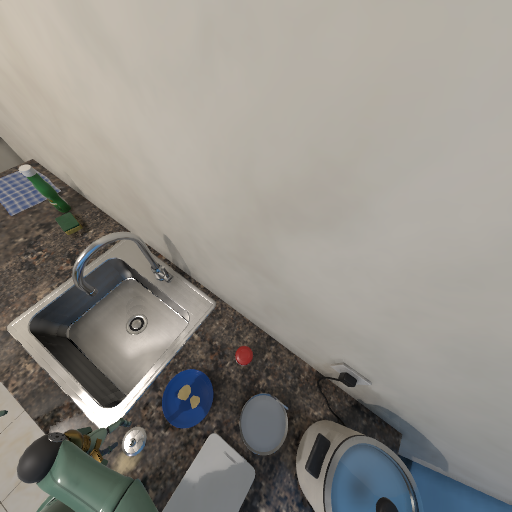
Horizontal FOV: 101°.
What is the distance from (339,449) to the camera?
0.478 metres

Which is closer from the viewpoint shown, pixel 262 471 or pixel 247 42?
pixel 247 42

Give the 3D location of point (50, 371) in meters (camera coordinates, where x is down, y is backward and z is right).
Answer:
(0.377, -0.683, -0.670)

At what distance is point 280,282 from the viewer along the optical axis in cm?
45.7

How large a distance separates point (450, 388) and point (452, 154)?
415 millimetres

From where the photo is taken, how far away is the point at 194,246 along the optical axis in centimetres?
61.8

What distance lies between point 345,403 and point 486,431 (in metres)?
0.409

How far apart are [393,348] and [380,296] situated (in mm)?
148

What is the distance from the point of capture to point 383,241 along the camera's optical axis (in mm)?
238

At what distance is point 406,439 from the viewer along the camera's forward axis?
729mm

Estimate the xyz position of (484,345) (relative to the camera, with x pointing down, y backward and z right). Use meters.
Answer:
(0.110, -0.257, 0.280)

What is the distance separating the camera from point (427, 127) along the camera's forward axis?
15.2 cm

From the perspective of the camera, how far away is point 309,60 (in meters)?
0.164

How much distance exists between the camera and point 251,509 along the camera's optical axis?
22.93 inches

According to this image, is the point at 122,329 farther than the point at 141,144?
Yes

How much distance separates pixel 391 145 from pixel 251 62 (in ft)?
0.472

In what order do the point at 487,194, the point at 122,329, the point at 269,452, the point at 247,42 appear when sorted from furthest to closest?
the point at 122,329
the point at 269,452
the point at 247,42
the point at 487,194

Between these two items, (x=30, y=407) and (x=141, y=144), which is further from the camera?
(x=30, y=407)

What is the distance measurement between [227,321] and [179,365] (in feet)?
0.724

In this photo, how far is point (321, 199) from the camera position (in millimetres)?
247

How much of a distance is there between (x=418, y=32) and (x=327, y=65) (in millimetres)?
56

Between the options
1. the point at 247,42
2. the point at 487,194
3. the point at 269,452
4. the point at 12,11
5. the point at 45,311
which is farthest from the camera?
the point at 45,311

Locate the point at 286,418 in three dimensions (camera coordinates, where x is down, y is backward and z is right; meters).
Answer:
(0.507, -0.654, 0.095)
